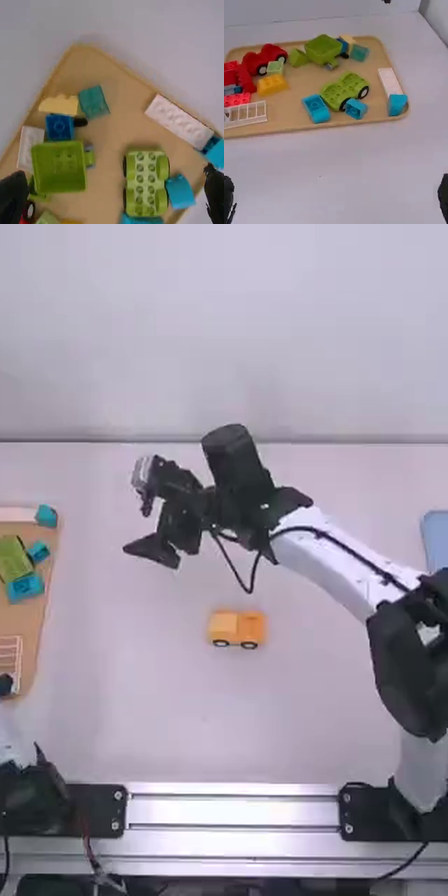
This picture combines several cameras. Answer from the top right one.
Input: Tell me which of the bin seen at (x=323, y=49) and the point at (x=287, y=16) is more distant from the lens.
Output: point at (x=287, y=16)
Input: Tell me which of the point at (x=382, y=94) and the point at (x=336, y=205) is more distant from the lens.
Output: point at (x=382, y=94)
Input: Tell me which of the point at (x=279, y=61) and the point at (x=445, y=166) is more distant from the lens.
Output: point at (x=279, y=61)
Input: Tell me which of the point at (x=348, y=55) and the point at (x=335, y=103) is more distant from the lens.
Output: point at (x=348, y=55)
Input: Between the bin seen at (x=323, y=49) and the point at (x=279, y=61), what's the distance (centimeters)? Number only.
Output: 9.9
